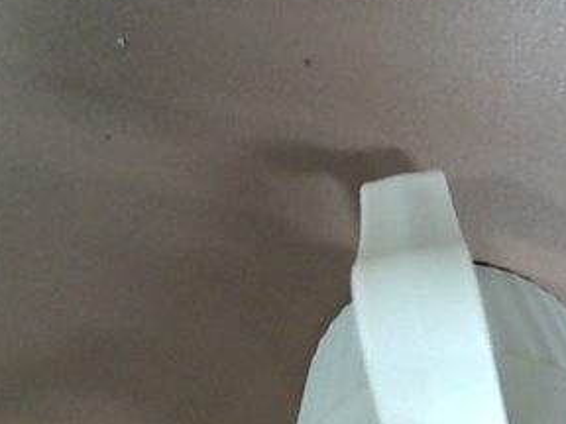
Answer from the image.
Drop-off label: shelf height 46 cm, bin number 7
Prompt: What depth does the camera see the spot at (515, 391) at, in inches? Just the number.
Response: 4.7

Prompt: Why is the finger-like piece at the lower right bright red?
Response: It isn't red; it is a pale, whitish colour.

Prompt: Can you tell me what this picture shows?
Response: It shows a close view of a plain brownish surface with a few specks and soft shadows, and a pale finger-like piece in front of a rounded whitish part at the lower right.

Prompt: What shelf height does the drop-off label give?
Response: The label gives a shelf height of 46 cm.

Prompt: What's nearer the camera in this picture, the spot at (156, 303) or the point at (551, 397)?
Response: point at (551, 397)

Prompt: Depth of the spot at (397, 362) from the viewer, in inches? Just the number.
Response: 4.3

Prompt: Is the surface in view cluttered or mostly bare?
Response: It is mostly bare, with just a few tiny specks on it.

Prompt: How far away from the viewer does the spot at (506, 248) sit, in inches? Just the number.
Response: 7.0

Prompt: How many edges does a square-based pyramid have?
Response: A square-based pyramid has eight edges.

